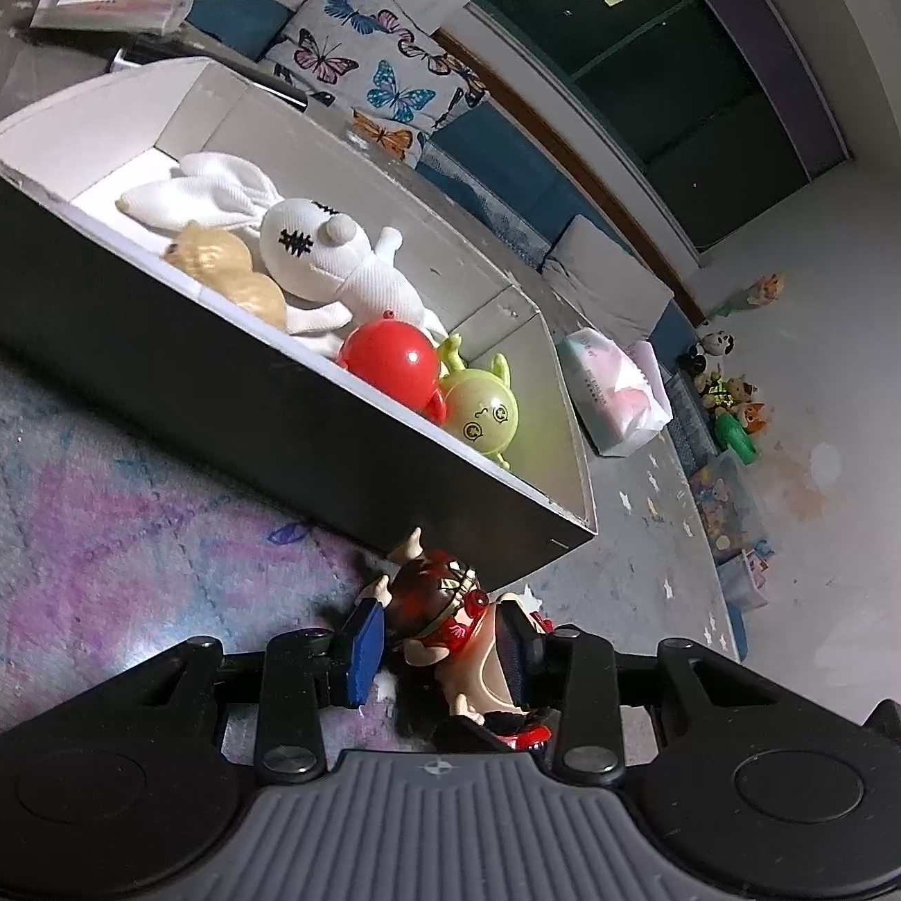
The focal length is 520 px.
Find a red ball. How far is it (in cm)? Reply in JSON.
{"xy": [392, 361], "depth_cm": 22.6}
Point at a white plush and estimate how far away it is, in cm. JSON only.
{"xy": [326, 257], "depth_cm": 23.7}
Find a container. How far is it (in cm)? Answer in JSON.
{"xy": [271, 416], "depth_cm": 16.4}
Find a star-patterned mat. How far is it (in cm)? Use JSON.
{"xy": [21, 486], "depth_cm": 12.8}
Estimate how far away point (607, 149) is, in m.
2.175
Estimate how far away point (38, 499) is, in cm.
13.2
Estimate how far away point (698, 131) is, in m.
2.180
